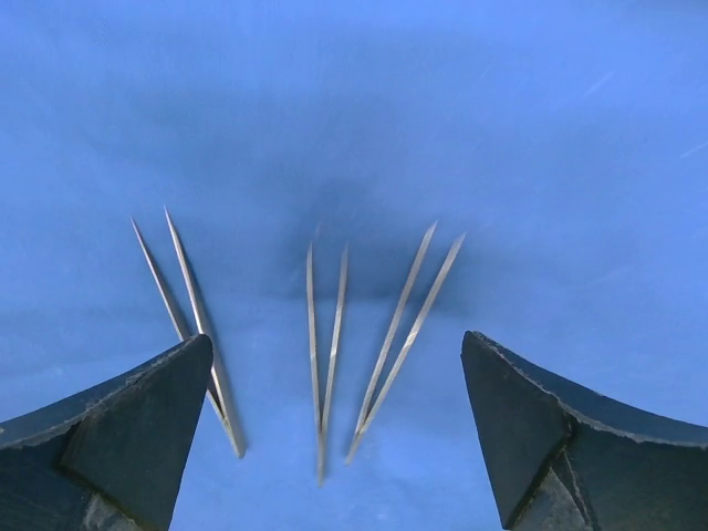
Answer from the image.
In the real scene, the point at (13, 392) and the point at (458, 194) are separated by 26 centimeters, point to point.
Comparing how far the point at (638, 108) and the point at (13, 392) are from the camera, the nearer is the point at (638, 108).
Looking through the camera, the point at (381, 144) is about 18 centimeters away.
